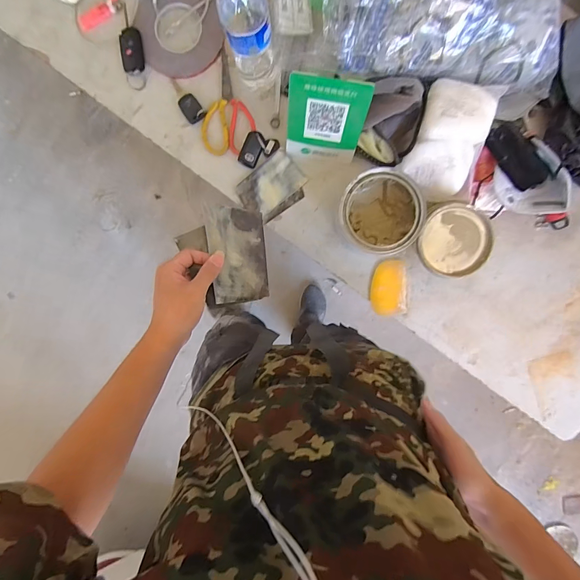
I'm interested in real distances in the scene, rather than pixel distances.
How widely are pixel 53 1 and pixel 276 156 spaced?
451 mm

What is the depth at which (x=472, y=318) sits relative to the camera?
24.15 inches

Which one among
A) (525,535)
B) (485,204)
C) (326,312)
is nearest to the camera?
(525,535)

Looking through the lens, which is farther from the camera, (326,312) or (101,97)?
(326,312)

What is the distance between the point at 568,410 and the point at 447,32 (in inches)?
26.01

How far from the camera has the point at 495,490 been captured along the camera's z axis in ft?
1.263

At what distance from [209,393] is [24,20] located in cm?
70.9

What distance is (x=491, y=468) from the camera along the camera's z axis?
136.1 cm

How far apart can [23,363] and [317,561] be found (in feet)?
5.026

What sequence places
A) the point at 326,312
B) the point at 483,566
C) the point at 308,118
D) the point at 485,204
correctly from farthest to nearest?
the point at 326,312 > the point at 485,204 > the point at 308,118 > the point at 483,566

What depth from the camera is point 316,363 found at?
1.635 feet

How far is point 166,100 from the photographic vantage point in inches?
23.40

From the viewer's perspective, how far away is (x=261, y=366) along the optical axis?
20.17 inches

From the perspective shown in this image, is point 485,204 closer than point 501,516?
No

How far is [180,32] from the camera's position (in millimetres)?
575

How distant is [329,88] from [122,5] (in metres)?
0.408

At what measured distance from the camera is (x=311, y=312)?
50.41 inches

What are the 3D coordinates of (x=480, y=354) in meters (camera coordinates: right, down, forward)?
(0.344, 0.116, 0.618)

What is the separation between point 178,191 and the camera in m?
1.313

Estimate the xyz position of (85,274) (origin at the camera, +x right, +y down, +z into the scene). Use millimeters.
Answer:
(-786, -60, 1316)

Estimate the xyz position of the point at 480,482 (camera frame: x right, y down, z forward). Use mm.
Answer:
(219, 222, 394)

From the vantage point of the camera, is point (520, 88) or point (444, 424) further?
point (520, 88)

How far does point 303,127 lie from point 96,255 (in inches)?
43.20
